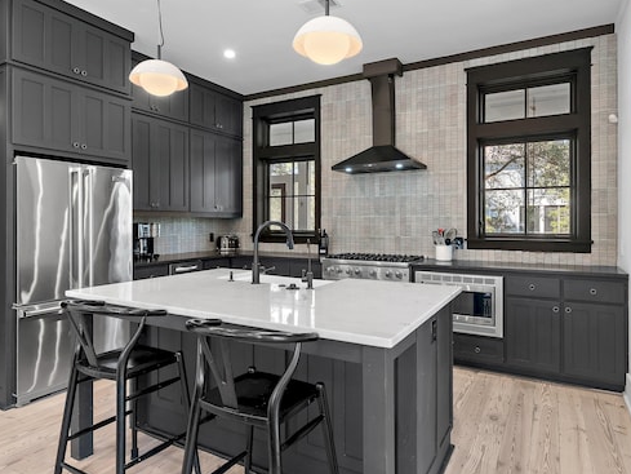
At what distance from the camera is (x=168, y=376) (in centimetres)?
255

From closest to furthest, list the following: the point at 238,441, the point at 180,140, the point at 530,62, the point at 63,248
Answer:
the point at 238,441 → the point at 63,248 → the point at 530,62 → the point at 180,140

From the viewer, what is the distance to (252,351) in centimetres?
223

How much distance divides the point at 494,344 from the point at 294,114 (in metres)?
3.51

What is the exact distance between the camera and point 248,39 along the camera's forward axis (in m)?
4.08

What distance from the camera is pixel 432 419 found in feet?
6.99

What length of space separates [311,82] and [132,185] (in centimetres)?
245

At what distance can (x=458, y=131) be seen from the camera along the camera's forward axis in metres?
4.46

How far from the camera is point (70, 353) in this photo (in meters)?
3.45

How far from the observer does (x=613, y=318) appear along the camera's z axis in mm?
3319

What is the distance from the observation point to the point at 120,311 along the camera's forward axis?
186 centimetres

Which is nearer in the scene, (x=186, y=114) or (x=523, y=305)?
(x=523, y=305)

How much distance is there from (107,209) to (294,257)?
6.81 ft

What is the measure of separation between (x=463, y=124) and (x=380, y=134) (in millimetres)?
845

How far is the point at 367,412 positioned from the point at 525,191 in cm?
344

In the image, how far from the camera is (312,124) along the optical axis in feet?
18.2

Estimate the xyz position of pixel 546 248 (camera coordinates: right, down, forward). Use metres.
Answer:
(2.10, 0.10, 4.08)

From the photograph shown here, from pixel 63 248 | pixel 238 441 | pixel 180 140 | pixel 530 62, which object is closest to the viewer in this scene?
pixel 238 441

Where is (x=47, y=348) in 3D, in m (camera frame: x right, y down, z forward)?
(-1.98, 0.82, 3.31)

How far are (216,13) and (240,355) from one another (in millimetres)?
2752

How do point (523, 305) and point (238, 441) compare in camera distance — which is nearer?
point (238, 441)

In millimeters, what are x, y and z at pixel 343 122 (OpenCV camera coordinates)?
(325, -1318, 5139)

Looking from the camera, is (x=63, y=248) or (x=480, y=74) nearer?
(x=63, y=248)
